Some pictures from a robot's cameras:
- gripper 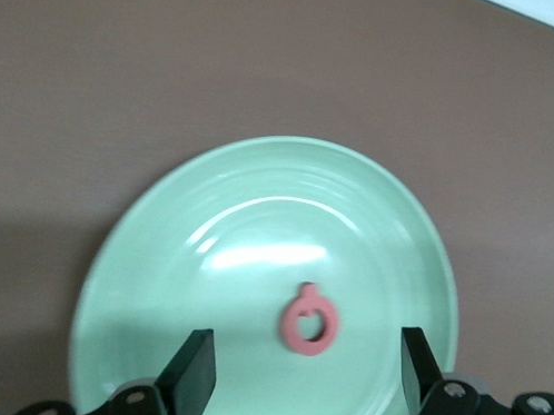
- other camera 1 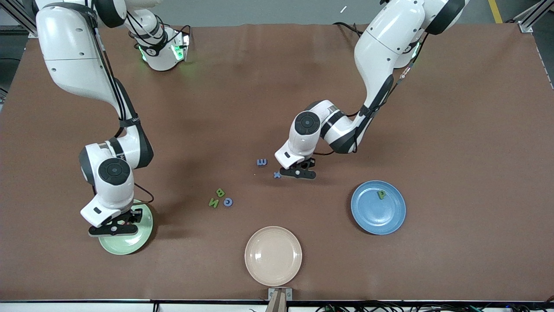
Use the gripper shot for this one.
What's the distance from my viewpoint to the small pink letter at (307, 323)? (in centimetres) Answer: 23.2 centimeters
